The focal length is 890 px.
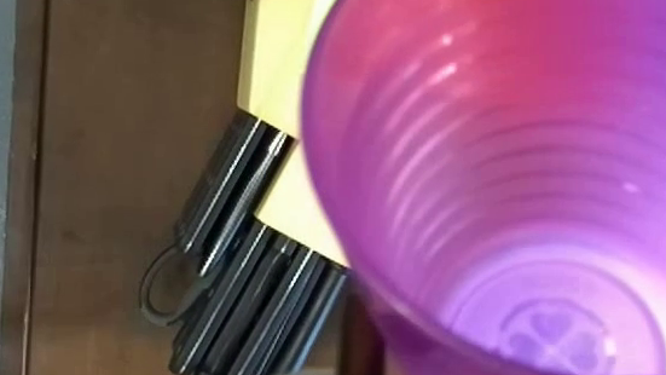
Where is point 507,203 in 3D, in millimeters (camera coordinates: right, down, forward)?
(38, 4, 191)

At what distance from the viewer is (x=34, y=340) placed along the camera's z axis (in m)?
0.715

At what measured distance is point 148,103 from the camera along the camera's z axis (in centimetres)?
70.6

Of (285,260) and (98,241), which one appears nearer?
(285,260)

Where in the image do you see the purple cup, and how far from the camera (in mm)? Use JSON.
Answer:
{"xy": [614, 130], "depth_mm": 175}

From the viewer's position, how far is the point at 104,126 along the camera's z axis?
703 millimetres

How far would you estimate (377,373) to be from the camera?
129mm

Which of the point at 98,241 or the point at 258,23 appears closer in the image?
the point at 258,23

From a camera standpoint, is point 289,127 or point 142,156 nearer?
point 289,127

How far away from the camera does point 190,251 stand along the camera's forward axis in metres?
0.637

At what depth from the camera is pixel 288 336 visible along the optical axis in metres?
0.655

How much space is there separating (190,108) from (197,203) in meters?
0.102

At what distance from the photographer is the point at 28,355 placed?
28.22 inches

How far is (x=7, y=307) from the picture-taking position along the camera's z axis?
720 millimetres

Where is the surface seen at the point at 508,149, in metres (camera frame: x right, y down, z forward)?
(0.036, -0.008, 0.181)

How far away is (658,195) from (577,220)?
20mm

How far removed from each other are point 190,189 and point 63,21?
6.14 inches

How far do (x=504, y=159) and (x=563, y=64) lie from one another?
0.024m
